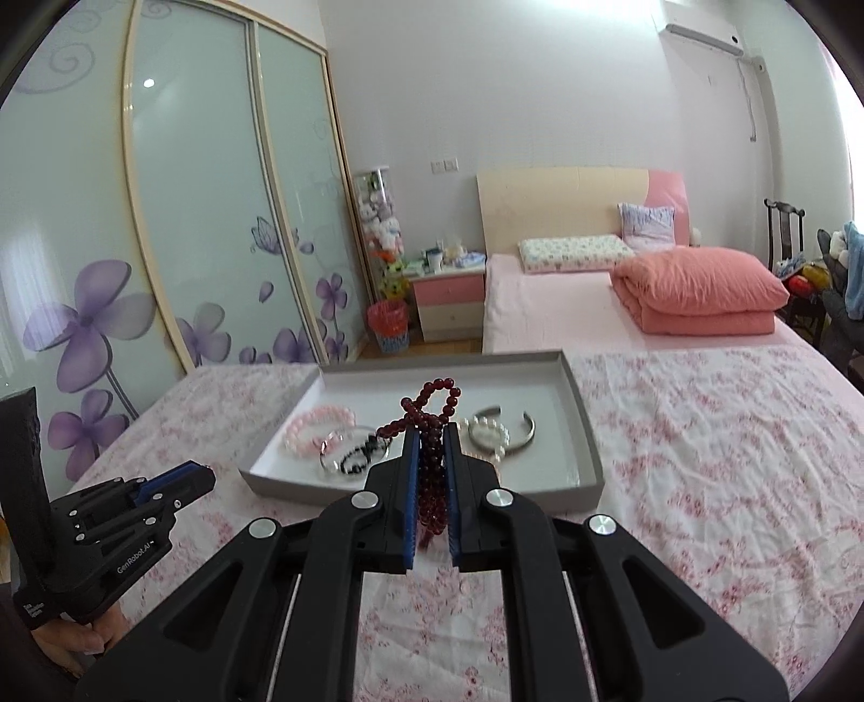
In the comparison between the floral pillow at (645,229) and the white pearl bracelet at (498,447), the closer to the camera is the white pearl bracelet.
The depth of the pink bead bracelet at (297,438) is thirty-five centimetres.
